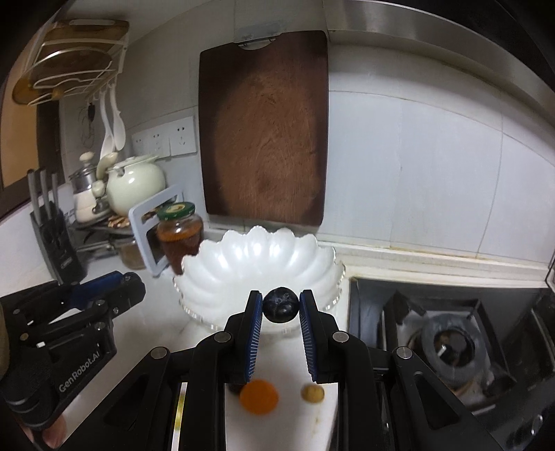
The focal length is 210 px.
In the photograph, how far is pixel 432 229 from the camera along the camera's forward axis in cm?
37.6

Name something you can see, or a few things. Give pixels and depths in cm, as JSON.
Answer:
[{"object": "gas hob", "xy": [447, 343], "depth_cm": 19.4}, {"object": "white scalloped bowl", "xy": [257, 257], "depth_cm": 45.5}, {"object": "small tan fruit", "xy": [312, 393], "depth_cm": 21.0}, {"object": "orange fruit", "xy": [259, 396], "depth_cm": 18.9}]

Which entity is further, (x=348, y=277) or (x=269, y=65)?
(x=348, y=277)

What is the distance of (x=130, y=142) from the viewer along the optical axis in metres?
0.482

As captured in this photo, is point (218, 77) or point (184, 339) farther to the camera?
point (218, 77)

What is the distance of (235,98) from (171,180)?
0.287 meters

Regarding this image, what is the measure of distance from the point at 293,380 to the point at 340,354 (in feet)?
0.723

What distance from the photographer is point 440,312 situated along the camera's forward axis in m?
0.249

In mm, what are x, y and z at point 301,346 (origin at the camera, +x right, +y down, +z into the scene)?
(32, 157, 282)

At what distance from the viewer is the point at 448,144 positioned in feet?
0.939

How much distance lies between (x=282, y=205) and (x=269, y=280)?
0.148 meters

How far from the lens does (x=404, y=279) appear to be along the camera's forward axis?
1.296ft

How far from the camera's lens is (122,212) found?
39.7 cm

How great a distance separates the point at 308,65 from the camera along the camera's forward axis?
27.9cm

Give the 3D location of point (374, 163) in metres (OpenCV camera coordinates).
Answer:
(0.178, -0.141, 0.358)

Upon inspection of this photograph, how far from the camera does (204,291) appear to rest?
0.362 metres

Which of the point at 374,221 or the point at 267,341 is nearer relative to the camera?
the point at 267,341

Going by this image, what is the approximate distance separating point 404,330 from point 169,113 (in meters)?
0.672
